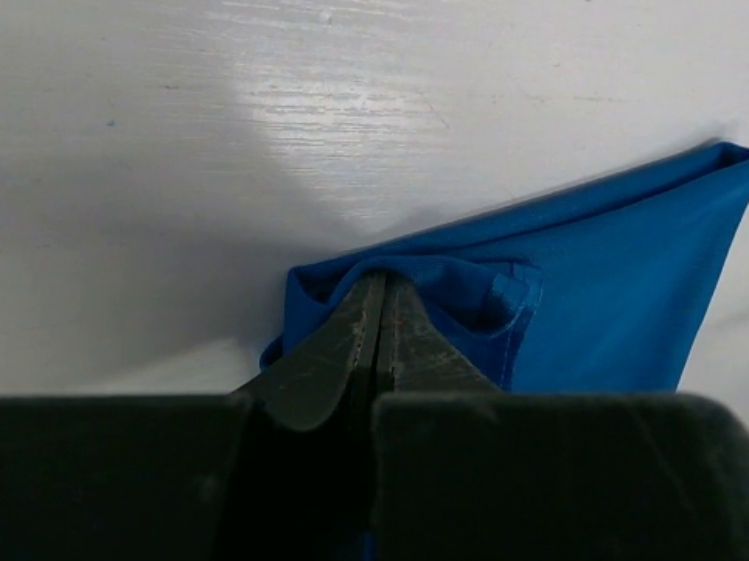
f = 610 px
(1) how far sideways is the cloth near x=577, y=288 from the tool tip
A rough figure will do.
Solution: Roughly 6 centimetres right for the cloth near x=577, y=288.
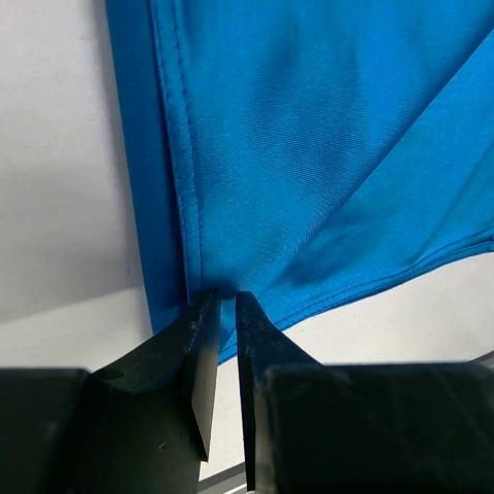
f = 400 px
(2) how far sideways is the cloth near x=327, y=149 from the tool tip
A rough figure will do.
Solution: Roughly 4 centimetres right for the cloth near x=327, y=149.
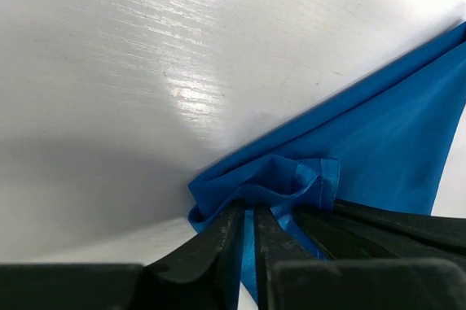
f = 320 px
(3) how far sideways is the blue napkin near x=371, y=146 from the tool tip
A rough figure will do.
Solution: Roughly 7 centimetres right for the blue napkin near x=371, y=146.
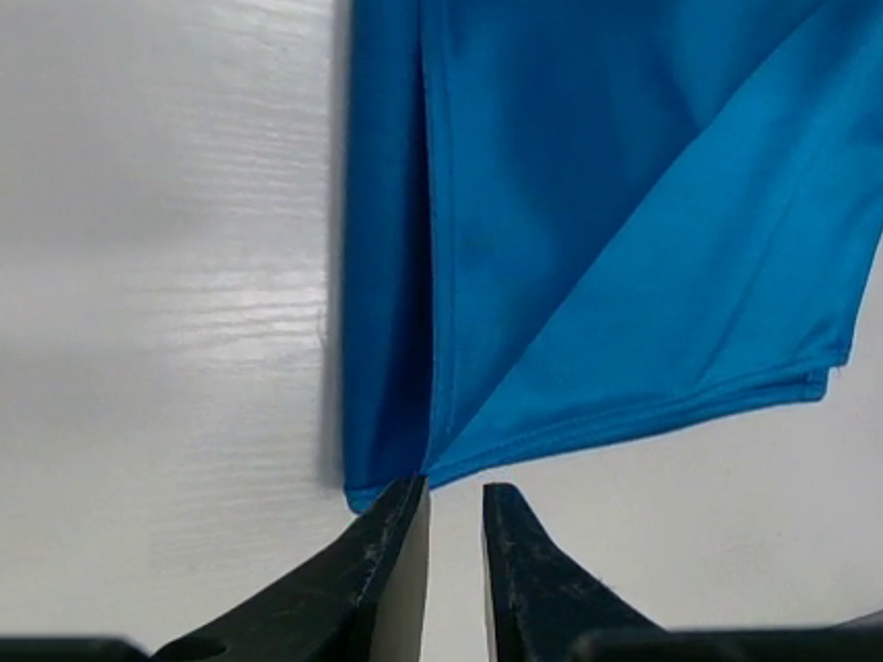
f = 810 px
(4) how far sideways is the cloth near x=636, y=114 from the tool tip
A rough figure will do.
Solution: Roughly 5 centimetres right for the cloth near x=636, y=114.
